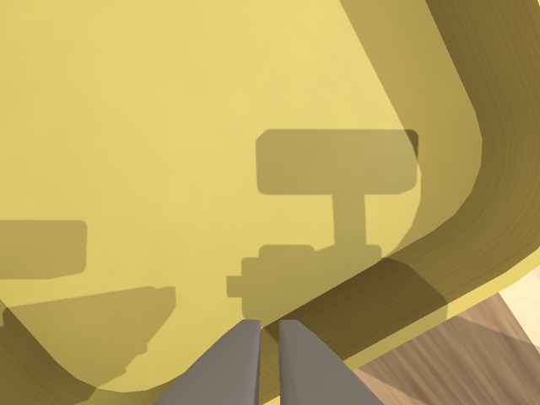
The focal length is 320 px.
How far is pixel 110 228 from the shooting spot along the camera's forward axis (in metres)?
0.190

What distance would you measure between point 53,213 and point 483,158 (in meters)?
0.251

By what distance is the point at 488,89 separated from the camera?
16.3 cm

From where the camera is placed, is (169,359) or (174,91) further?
(169,359)

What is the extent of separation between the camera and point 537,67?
0.131 metres

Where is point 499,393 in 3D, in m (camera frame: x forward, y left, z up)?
(0.228, -0.163, -0.135)

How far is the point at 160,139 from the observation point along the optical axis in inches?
7.09

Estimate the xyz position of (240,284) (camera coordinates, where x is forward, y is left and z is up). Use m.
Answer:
(0.200, 0.019, -0.051)

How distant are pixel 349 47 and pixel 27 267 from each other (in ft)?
0.741

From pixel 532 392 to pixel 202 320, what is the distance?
23.9 centimetres

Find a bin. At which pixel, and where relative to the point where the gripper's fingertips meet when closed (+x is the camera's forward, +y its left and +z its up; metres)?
(254, 180), offset (0.083, 0.009, 0.056)

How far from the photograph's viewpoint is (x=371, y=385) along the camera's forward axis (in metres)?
0.223

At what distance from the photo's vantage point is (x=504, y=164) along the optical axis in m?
0.170

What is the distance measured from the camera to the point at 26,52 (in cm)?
16.9

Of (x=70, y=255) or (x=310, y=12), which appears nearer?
(x=310, y=12)

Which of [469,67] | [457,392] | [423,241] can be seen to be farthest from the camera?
[457,392]

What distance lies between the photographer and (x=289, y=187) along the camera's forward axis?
7.41 inches

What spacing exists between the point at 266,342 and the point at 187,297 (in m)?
0.056
